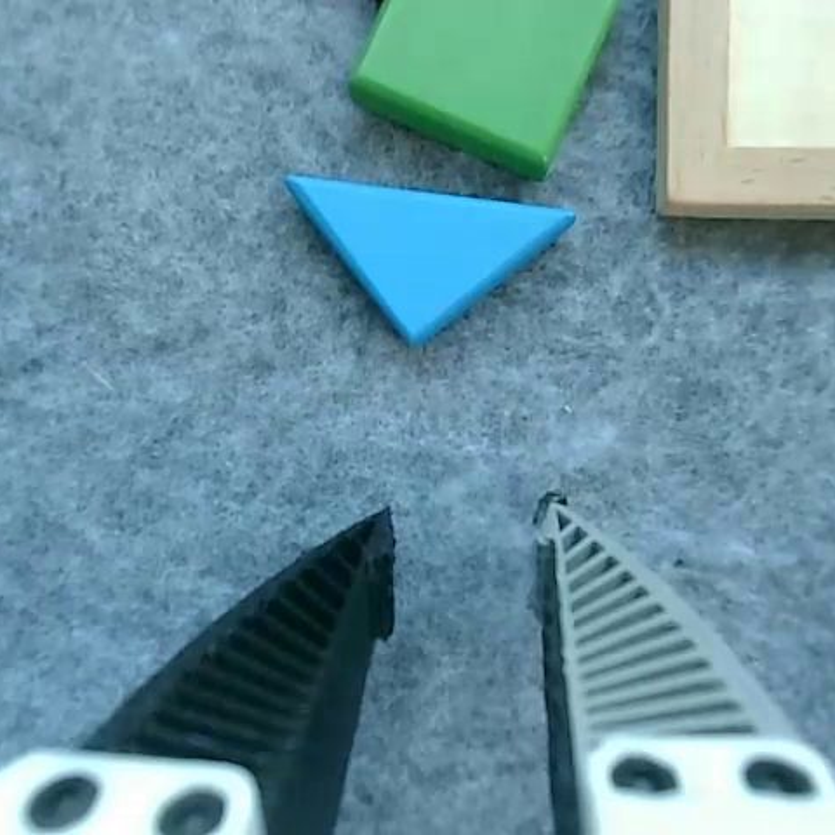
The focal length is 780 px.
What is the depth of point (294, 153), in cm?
13.0
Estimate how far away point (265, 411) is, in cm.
12.8
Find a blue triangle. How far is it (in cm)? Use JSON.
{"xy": [427, 244], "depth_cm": 12.2}
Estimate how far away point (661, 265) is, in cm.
13.0
